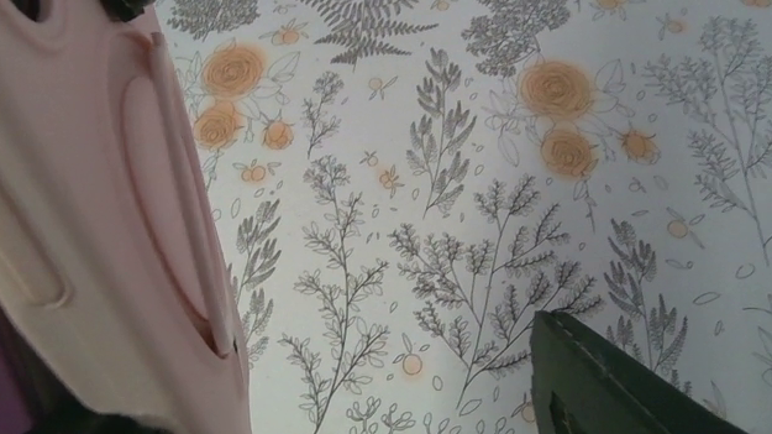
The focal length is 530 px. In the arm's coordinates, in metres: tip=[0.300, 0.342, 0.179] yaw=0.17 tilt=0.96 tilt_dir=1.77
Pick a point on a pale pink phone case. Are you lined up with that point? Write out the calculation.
Pale pink phone case: pixel (21, 115)
Spot straight below the gripper: (395, 412)
Offset right in the image ≈ -0.029 m
Offset up in the image ≈ 0.009 m
Image right, in the arm's axes = (cos(yaw), sin(yaw)) = (cos(0.17), sin(0.17)) = (0.986, 0.169)
Image up, in the arm's axes = (-sin(yaw), cos(yaw)) = (-0.169, 0.986)
Move = offset right · image right + offset up · image up = -0.029 · (0.986, 0.169) + 0.009 · (-0.169, 0.986) = (-0.030, 0.004) m
New position = tip + move = (0.300, 0.342) + (-0.030, 0.004) = (0.270, 0.346) m
Length of the move = √((-0.030)² + 0.004²) = 0.030 m
Lined up (within 0.02 m)? 0.030 ≥ 0.02, so no
